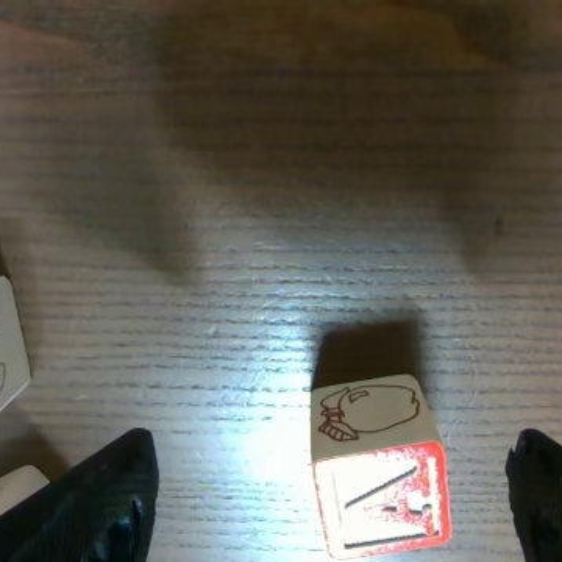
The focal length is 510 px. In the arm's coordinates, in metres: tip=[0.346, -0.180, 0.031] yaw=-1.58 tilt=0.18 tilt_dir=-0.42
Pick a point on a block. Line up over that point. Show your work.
Block: at (377, 487)
Where the gripper would land: (315, 365)
Error right in the image ≈ 0.011 m
Error up in the image ≈ -0.014 m
Image right, in the arm's axes = (cos(yaw), sin(yaw)) = (cos(-1.58), sin(-1.58)) = (-0.009, -1.000)
Image up, in the arm's axes = (-sin(yaw), cos(yaw)) = (1.000, -0.009)
Move = error right × image right + error up × image up = 0.011 × (-0.009, -1.000) + (-0.014) × (1.000, -0.009) = (-0.014, -0.011) m
Goal = tip + move = (0.346, -0.180) + (-0.014, -0.011) = (0.332, -0.191) m
Distance to move = √((-0.014)² + (-0.011)²) = 0.018 m
Lined up before the move (within 0.02 m)? 0.018 < 0.02, so yes
